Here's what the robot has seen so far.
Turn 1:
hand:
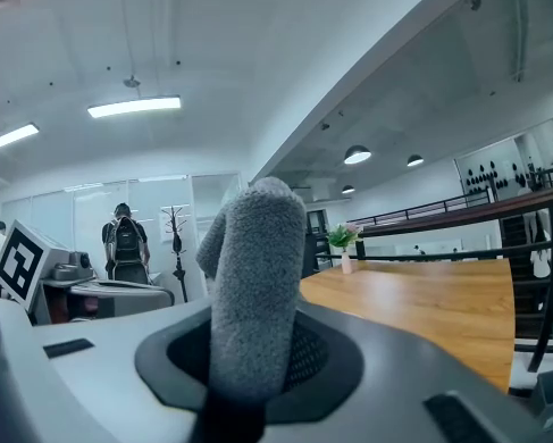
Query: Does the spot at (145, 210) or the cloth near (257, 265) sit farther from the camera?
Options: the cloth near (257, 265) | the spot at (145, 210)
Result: the spot at (145, 210)
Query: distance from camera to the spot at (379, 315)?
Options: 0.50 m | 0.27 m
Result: 0.50 m
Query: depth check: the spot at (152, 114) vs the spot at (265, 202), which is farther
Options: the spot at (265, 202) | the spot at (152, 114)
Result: the spot at (152, 114)
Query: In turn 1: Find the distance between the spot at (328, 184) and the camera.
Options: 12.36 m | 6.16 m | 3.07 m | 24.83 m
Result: 6.16 m
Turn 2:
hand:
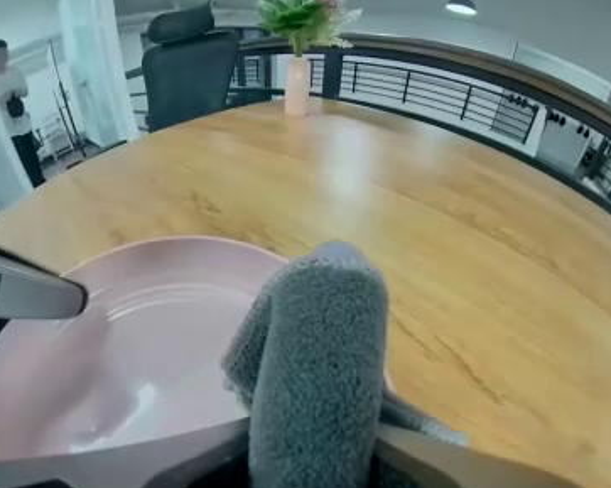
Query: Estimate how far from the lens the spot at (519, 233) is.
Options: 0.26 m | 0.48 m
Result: 0.26 m
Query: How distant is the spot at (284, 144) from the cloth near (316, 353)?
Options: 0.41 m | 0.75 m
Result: 0.41 m
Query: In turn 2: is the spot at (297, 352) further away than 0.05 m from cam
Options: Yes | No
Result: Yes
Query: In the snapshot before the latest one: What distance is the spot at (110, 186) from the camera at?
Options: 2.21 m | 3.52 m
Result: 2.21 m
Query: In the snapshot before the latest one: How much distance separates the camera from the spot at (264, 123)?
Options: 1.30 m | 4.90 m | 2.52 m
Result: 2.52 m
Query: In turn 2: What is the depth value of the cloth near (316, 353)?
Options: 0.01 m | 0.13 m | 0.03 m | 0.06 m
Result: 0.06 m
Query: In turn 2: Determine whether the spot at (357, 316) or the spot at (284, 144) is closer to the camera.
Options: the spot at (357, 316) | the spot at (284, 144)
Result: the spot at (357, 316)
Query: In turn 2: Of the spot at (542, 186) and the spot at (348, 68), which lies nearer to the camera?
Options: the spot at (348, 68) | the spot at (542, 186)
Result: the spot at (542, 186)
